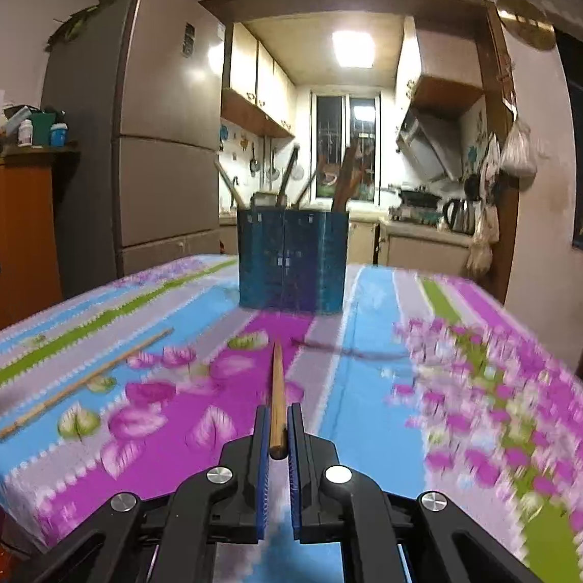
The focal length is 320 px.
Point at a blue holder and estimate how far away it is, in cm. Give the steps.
Position in the image: (292, 254)
Endpoints: (239, 256), (345, 264)
Size in pixels = √((345 − 239)² + (264 − 256)²) = 106 px
Physical size ≈ 14.0 cm
Depth = focal length × physical size ÷ size in pixels = 320 × 14.0 ÷ 106 = 42.3 cm
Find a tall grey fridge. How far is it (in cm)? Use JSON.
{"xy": [134, 83], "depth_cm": 65.4}
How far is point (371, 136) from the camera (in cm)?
288.1
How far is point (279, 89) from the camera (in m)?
2.276
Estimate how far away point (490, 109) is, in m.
0.969
